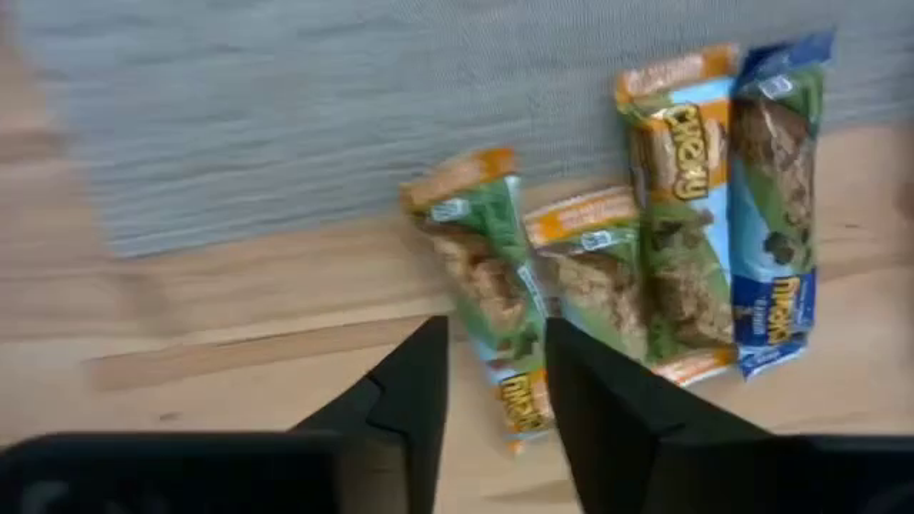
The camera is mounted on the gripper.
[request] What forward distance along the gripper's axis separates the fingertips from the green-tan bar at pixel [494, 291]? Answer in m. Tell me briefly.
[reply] About 0.057 metres.
